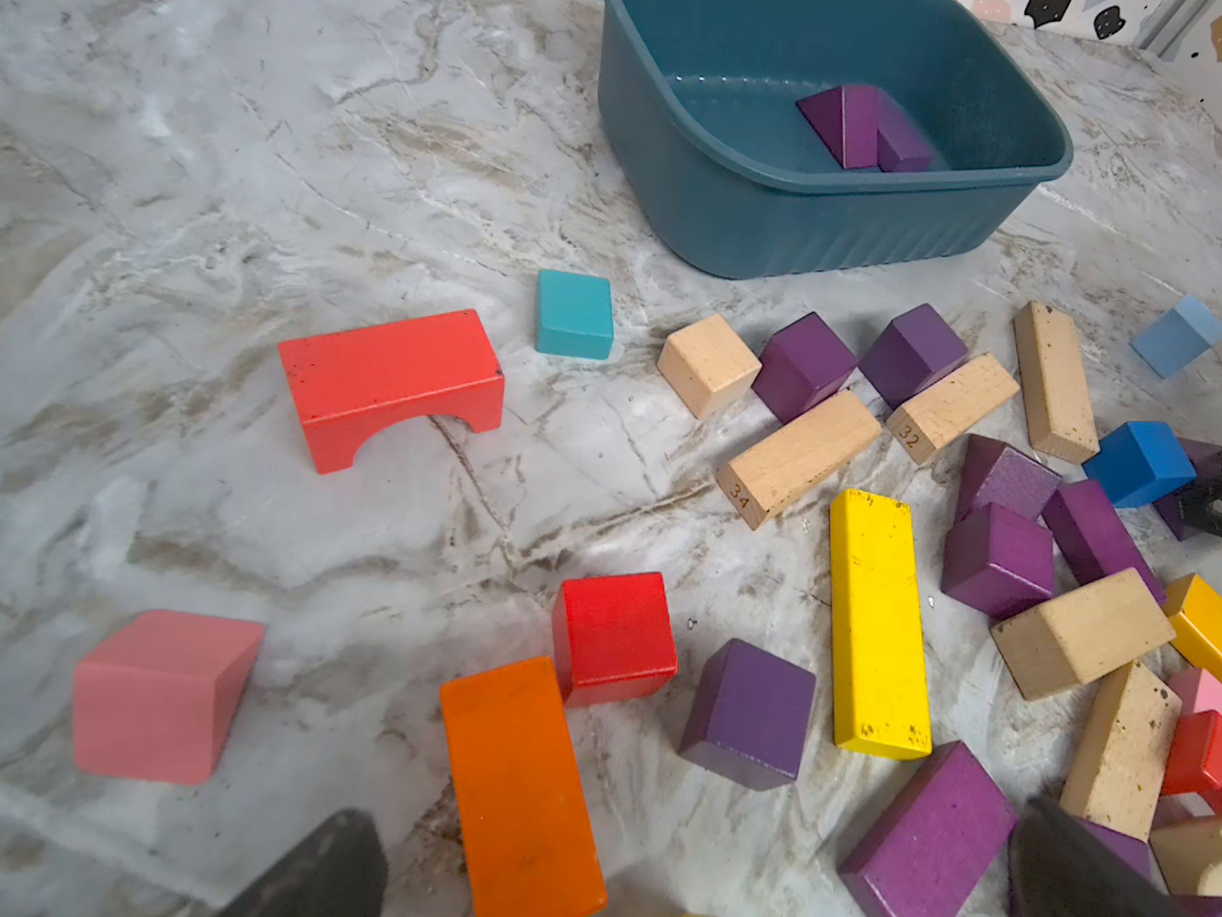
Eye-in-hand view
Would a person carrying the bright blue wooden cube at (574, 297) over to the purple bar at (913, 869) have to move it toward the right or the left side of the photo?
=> Right
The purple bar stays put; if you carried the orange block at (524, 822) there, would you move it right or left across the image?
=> Right
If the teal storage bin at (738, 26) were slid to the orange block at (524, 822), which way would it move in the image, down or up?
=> Down
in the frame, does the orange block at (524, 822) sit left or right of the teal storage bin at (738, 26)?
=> Left
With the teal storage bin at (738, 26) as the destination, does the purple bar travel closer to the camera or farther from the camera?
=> Farther
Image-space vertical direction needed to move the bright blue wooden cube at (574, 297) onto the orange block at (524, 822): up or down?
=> Down
